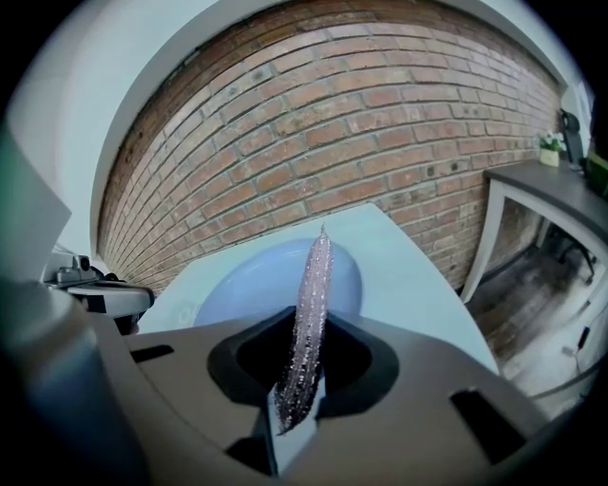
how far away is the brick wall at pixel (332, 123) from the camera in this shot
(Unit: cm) 30.3
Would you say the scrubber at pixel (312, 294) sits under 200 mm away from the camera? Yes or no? Yes.
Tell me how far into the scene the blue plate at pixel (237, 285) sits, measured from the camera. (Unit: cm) 24.9
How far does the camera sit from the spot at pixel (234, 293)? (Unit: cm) 23.6
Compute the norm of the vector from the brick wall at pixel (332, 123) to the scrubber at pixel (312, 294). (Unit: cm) 40.1
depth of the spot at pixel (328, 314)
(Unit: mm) 85
